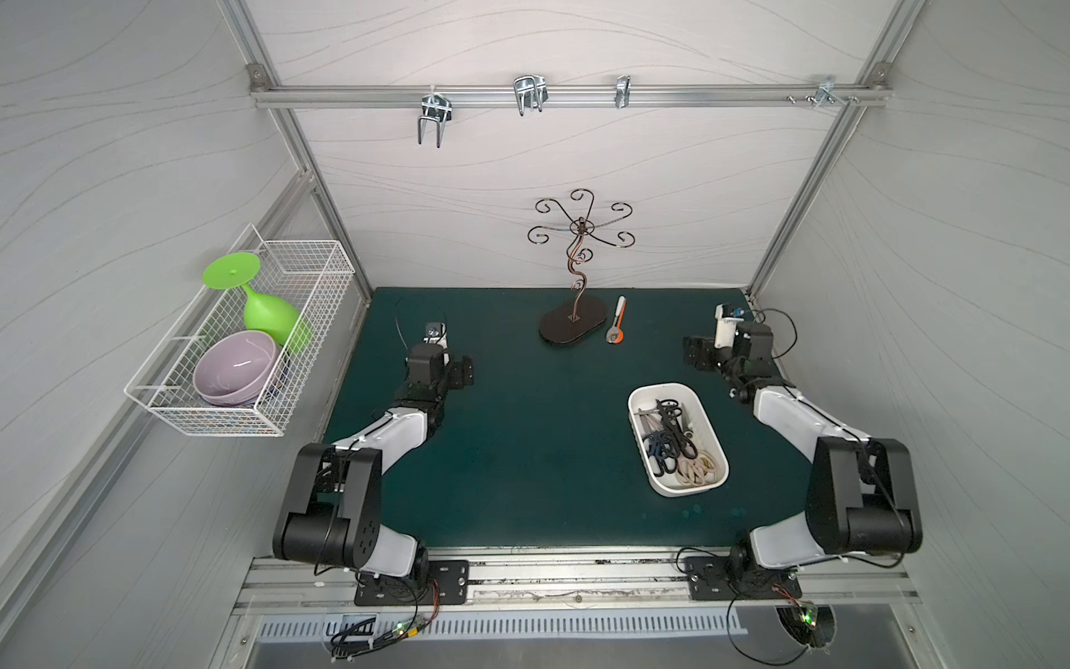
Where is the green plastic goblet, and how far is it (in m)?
(264, 312), 0.646 m
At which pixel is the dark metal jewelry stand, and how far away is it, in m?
(580, 229), 0.923 m
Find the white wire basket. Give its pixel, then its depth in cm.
(305, 276), 82.2 cm
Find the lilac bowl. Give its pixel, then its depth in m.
(243, 360), 0.645 m
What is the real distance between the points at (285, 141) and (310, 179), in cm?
9.0
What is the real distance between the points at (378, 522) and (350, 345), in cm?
79.5
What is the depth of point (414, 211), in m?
1.04
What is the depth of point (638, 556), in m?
0.79
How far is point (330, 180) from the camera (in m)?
0.98
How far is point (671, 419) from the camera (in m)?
0.95
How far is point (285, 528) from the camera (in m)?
0.44
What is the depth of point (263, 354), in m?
0.63
